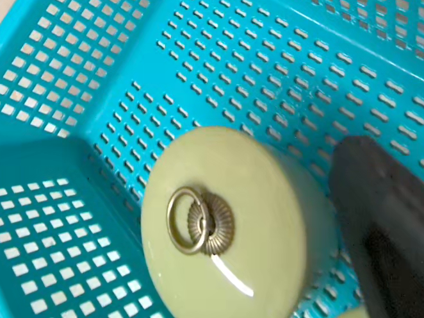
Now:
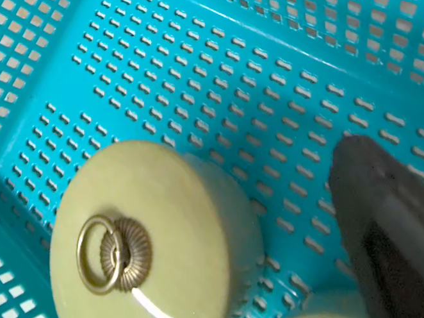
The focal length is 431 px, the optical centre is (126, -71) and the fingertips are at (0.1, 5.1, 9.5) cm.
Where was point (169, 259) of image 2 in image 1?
[250, 235]
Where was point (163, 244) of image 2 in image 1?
[244, 221]
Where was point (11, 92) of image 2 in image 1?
[101, 68]
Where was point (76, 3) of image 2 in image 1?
out of view
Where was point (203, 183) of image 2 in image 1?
[283, 174]
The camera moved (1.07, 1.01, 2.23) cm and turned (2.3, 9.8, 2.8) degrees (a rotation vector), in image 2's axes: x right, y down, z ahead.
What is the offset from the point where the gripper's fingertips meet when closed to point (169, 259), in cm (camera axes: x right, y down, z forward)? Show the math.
In image 1: (250, 235)
Lens distortion: small, but non-square pixels can throw off triangulation
Depth ≈ 16.5 cm
Right of the camera ≈ 1.7 cm
Down from the camera ≈ 11.8 cm
Offset = (right, down, depth) − fingertips = (1.7, 11.8, 16.5) − (0.1, 5.1, 9.5) = (1.6, 6.7, 7.0) cm
Between the fingers? no
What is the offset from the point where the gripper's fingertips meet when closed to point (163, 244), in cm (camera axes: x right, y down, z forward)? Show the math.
In image 1: (244, 221)
Lens distortion: small
With the camera's turn undone = (244, 221) rotated by (-2.3, -9.8, -2.8) degrees = (184, 232)
Disparity in x = 184 − 163 = 21 px
Pixels from centre = 184 − 126 = 58 px
Depth = (focal length × move right − pixels from centre × move ahead) ÷ disparity = (431 × 1.07 − 58 × 2.23) ÷ 21 = (461.17 − 129.34) ÷ 21 = 331.83 ÷ 21 = 15.8 cm
Right of the camera ≈ 1.4 cm
Down from the camera ≈ 10.8 cm
Offset = (right, down, depth) − fingertips = (1.4, 10.8, 15.8) − (0.1, 5.1, 9.5) = (1.3, 5.7, 6.3) cm
Between the fingers? no
